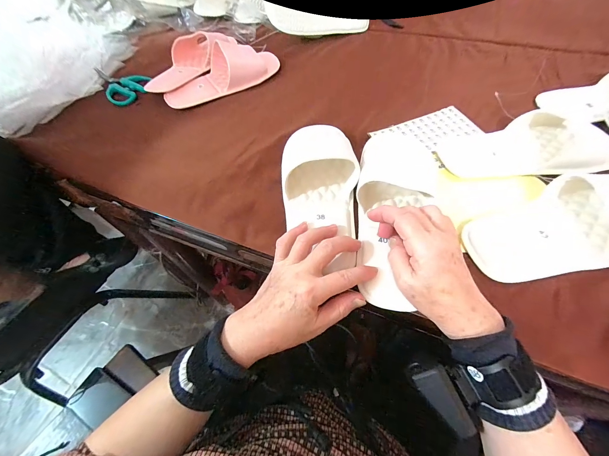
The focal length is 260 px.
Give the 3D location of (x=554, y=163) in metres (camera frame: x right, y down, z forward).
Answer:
(0.336, -0.087, 0.347)

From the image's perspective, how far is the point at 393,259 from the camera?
26.2cm

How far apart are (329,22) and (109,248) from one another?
785mm

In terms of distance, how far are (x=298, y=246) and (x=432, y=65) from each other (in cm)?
48.3

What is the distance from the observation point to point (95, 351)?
1.039 meters

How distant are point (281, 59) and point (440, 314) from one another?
0.549 meters

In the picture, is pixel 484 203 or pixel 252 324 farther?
pixel 484 203

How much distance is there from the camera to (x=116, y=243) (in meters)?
0.697

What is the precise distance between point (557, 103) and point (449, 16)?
35.8cm

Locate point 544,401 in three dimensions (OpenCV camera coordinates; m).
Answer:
(0.190, 0.137, 0.204)

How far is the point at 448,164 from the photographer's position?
35.8 cm

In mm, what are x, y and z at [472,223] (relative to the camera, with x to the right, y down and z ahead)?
(197, -5, 304)

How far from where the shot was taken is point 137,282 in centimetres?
118.0

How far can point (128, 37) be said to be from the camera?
25.01 inches

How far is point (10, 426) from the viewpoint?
0.929 metres

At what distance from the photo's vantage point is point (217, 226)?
0.327 m

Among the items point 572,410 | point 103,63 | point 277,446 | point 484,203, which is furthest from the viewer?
point 103,63

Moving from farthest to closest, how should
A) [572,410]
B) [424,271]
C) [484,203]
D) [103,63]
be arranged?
[103,63]
[572,410]
[484,203]
[424,271]

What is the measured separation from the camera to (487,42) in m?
0.540

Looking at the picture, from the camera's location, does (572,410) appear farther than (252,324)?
Yes

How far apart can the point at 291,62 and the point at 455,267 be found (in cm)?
50.3

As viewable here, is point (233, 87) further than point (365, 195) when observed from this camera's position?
Yes

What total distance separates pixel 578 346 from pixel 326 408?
273 mm
